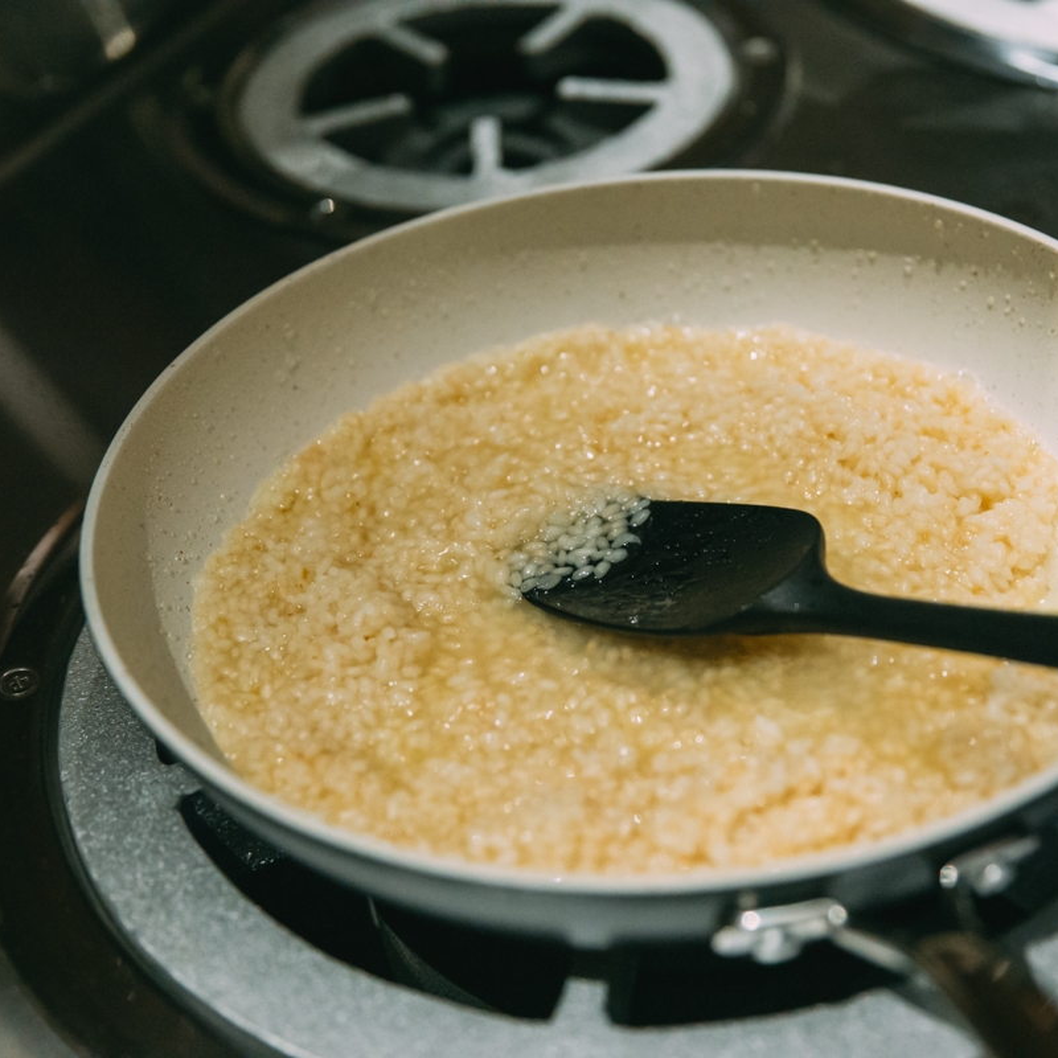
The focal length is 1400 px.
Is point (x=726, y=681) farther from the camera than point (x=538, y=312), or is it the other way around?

Probably point (x=538, y=312).

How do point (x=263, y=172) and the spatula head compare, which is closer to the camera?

It looks like the spatula head is nearer.

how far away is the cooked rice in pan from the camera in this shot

Around 12.1 inches.

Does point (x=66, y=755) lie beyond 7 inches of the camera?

Yes.

